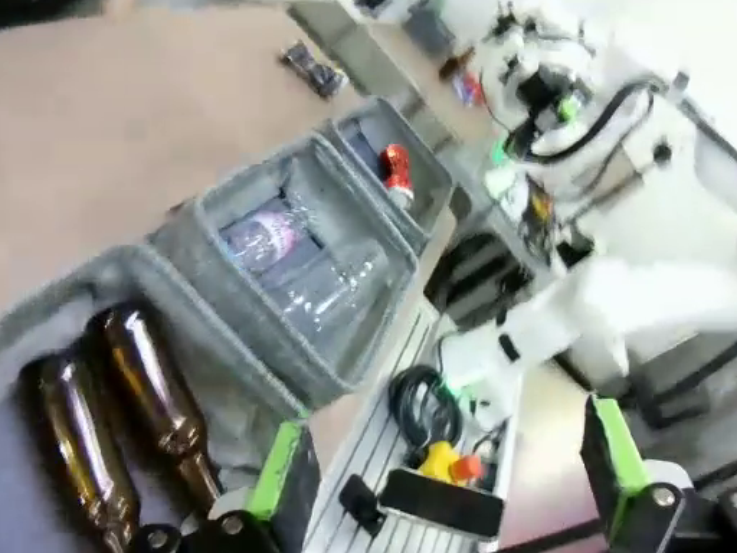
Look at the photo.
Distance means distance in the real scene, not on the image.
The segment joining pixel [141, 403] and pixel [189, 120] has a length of 15.6 inches.
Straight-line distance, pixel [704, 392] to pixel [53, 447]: 124.5 inches.
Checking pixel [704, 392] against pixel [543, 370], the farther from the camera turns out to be pixel [704, 392].
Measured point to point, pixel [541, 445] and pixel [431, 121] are 49.0 inches apart.
